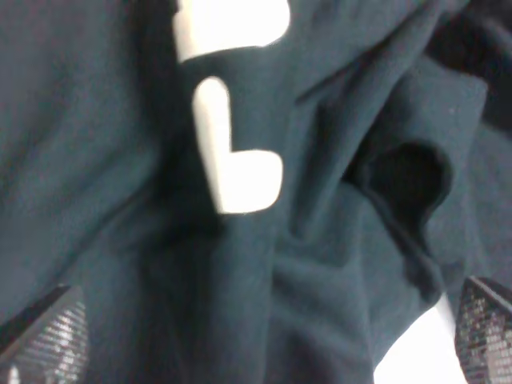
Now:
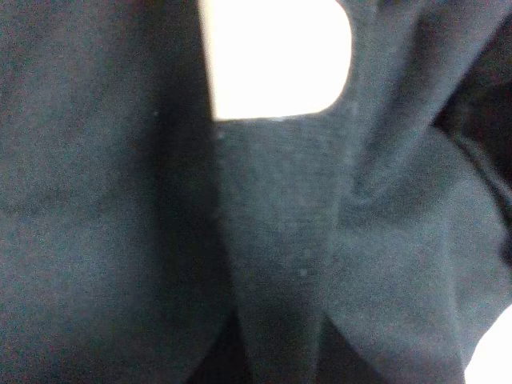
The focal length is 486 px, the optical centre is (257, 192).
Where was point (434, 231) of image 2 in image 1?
[349, 266]
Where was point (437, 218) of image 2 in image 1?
[352, 255]
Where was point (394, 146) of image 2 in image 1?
[319, 198]
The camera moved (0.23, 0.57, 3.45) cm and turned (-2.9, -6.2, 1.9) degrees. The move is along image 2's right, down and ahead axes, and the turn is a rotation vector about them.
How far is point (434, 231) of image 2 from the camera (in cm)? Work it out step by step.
Same point in image 1: (349, 266)
Lens distortion: small
Without the rotation = (349, 266) rotated by (2.9, 6.2, -1.9) degrees = (406, 239)
Disparity in x = 406 − 434 = -28 px
Pixels from centre = 406 − 257 = 149 px
Depth = (focal length × move right − pixels from centre × move ahead) ÷ disparity = (486 × 0.23 − 149 × 3.45) ÷ (-28) = (111.78 − 514.05) ÷ (-28) = -402.27 ÷ (-28) = 14.4 cm
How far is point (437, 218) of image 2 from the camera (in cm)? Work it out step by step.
Same point in image 1: (352, 255)
Lens distortion: small
Without the rotation = (352, 255) rotated by (2.9, 6.2, -1.9) degrees = (409, 227)
Disparity in x = 409 − 437 = -28 px
Pixels from centre = 409 − 257 = 152 px
Depth = (focal length × move right − pixels from centre × move ahead) ÷ disparity = (486 × 0.23 − 152 × 3.45) ÷ (-28) = (111.78 − 524.4) ÷ (-28) = -412.62 ÷ (-28) = 14.7 cm
